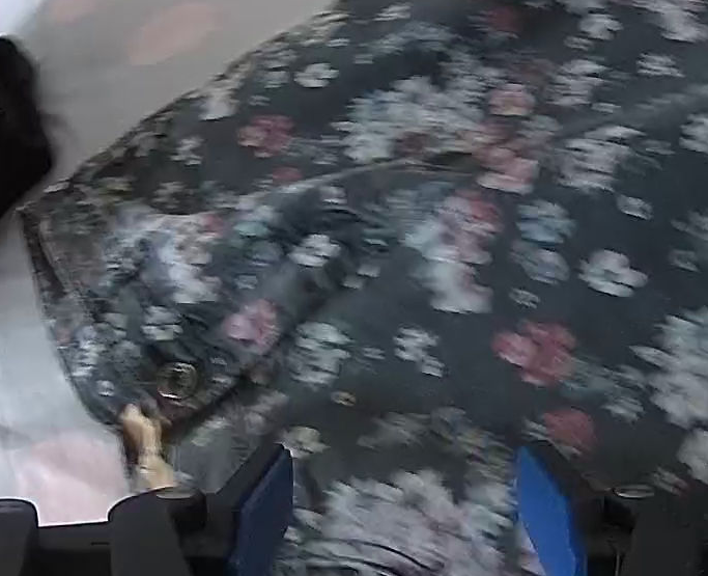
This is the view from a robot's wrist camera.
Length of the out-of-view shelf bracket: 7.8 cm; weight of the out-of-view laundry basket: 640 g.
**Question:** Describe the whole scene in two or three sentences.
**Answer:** A dark garment with a print of white, pink and pale blue flowers lies spread over a pale surface with faint pink patches. A round button and a small tan item are near its left edge, and a dark object sits at the far left. Two gripper jaws with blue inner pads reach in from the bottom, and the picture is a little blurry.

**Question:** How far back from the lens is point (383, 348)?
**Answer:** 0.303 m

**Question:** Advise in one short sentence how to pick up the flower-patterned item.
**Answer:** Pinch a fold of the cloth gently between the jaws and lift it slowly so it doesn't snag.

**Question:** Report the depth difference of point (120, 214) with respect to the waistband button located at (178, 380).
**Answer:** 0.078 m

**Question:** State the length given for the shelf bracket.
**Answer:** 7.8 cm

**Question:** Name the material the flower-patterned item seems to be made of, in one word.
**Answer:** Fabric

